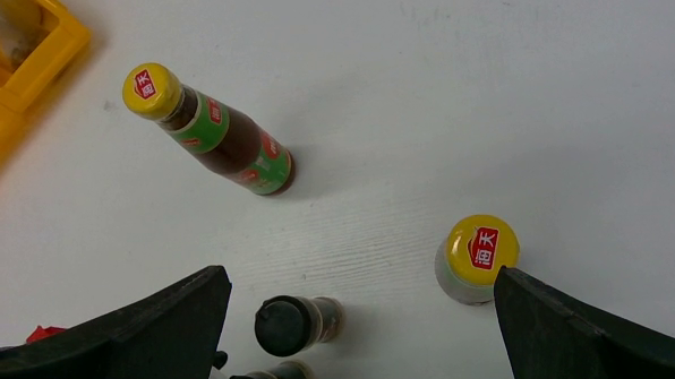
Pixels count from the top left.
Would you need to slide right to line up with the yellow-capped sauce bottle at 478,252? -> yes
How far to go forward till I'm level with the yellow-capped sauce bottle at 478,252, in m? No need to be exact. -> 0.04
